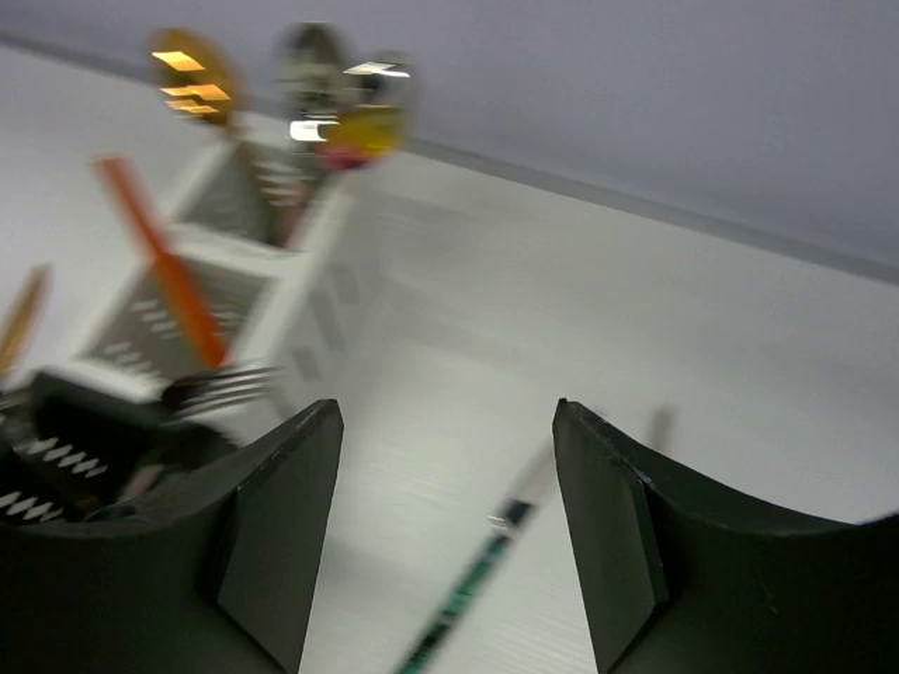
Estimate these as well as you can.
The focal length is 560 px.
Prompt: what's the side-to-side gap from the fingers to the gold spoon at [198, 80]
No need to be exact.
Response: Just about 15 cm to the left.

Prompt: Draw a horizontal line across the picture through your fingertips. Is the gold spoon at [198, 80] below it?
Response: No.

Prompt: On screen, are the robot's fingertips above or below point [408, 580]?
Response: The robot's fingertips appear above point [408, 580] in the shot.

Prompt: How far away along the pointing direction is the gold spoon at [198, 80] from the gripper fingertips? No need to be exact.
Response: About 25 cm.

